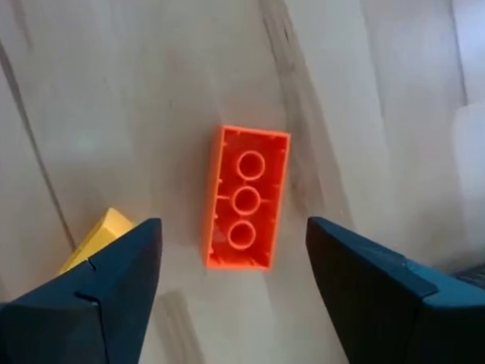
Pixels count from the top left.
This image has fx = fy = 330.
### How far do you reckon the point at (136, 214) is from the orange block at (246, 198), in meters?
I get 0.054m.

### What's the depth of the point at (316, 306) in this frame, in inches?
Estimated at 7.6in.

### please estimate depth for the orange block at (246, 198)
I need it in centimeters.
About 15.1cm.

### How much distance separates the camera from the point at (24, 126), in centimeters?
Looks like 13.7cm.

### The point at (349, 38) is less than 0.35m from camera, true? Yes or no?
yes

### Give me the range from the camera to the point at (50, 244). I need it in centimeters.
It's 14.6cm away.

